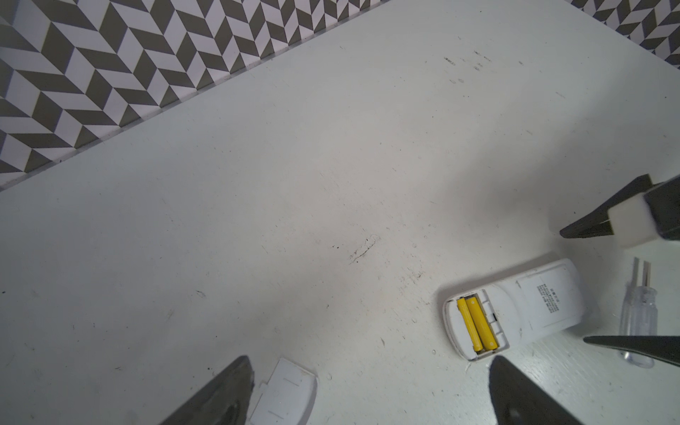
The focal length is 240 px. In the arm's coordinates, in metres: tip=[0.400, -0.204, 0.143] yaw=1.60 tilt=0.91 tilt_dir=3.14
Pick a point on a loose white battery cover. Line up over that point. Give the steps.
Loose white battery cover: at (285, 393)
Spot straight below the gripper: (359, 361)
Offset right in the picture ~ -0.061 m
Offset up in the picture ~ -0.021 m
Picture right, in the arm's axes = (cos(yaw), sin(yaw)) = (cos(1.60), sin(1.60)) = (-0.029, 1.000)
Picture up, in the arm's axes = (-sin(yaw), cos(yaw)) = (-1.000, -0.029)
Move = offset right * picture right + offset up * picture up = -0.061 * (-0.029, 1.000) + (-0.021) * (-1.000, -0.029) = (0.023, -0.060) m
Target = tip + move = (0.400, -0.204) + (0.023, -0.060) = (0.423, -0.264) m
Length of the move = sqrt(0.023**2 + (-0.060)**2) = 0.064 m
Lined up already (within 0.02 m)? 0.064 >= 0.02, so no
